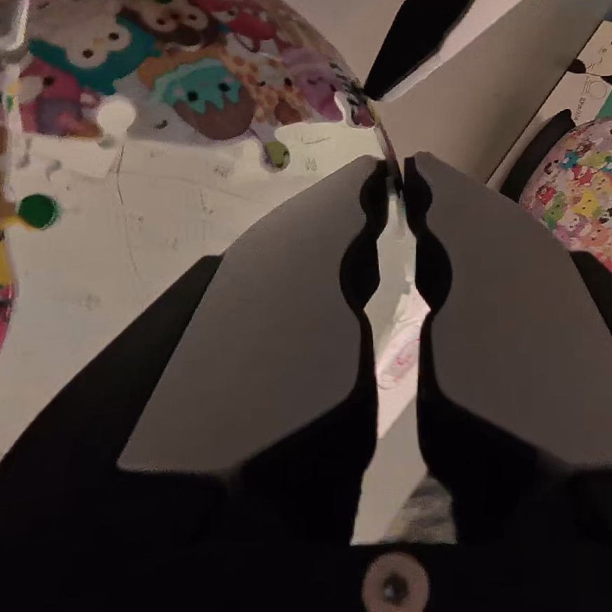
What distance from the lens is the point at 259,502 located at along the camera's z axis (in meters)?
0.07

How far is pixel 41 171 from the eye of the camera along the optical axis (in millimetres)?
92

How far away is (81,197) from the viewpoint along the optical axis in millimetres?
93

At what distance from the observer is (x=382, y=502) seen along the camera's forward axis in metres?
0.59

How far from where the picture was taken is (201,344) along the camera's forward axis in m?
0.09

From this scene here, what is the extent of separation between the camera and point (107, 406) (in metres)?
0.08
